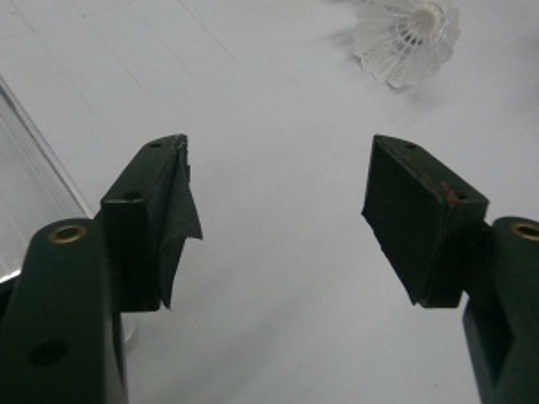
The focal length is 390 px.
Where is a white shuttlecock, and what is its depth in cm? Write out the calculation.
Position in the image: (386, 36)
Opposite edges: (354, 32), (458, 32)
Size in pixels = 458 − 354 = 104 px
Physical size ≈ 6.4 cm
Distance from the camera = focal length × physical size ÷ size in pixels = 390 × 6.4 ÷ 104 = 24.0 cm
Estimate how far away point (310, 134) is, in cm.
22.5
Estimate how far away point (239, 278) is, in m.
0.175
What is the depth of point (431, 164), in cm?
9.3
